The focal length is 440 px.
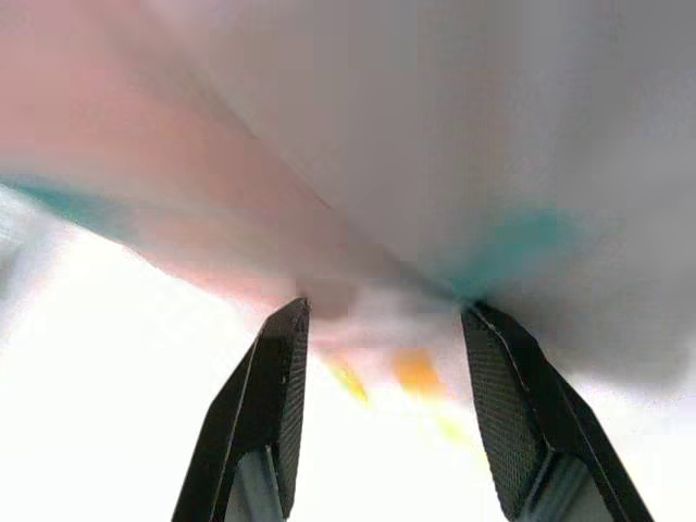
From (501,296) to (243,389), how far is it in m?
0.06

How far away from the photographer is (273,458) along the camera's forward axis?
65mm

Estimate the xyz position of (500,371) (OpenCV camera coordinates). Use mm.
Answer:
(27, 21, 79)

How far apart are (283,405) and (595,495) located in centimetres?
4.8

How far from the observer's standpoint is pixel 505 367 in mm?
76

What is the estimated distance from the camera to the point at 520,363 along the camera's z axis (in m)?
0.07

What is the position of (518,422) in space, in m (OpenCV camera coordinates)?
(0.028, 0.028, 0.074)

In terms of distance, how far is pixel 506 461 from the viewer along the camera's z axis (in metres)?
0.08

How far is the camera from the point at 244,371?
0.252 feet

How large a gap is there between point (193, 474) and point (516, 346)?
0.06m

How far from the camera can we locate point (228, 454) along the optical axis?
2.44 inches

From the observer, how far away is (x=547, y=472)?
2.67 inches

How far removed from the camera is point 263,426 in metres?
0.07

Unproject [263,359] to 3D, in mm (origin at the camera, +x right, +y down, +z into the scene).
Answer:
(-15, 18, 75)

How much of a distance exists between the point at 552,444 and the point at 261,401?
1.80 inches

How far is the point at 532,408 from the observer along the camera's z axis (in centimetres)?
7.1

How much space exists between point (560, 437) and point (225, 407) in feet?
0.17

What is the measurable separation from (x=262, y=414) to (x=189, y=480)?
1.5 cm
